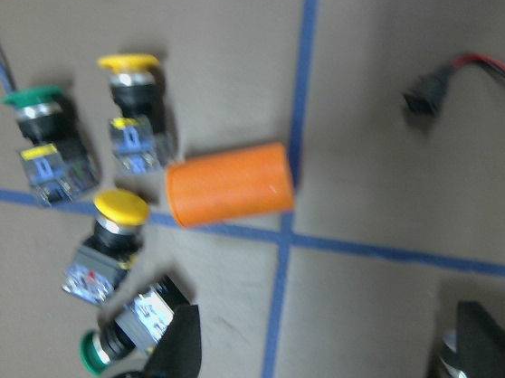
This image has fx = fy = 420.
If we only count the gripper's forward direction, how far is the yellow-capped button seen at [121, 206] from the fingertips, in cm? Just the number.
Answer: 13.8
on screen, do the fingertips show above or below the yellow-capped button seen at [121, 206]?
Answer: below
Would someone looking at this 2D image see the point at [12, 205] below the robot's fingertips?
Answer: no
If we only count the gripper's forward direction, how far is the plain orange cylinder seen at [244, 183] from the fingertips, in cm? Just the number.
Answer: 12.1
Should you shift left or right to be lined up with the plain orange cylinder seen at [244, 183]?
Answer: left
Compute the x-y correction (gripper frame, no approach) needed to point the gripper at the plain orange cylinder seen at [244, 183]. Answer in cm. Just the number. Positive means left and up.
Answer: (+4.5, +3.0)
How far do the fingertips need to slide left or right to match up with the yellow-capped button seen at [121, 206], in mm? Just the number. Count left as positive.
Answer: +134
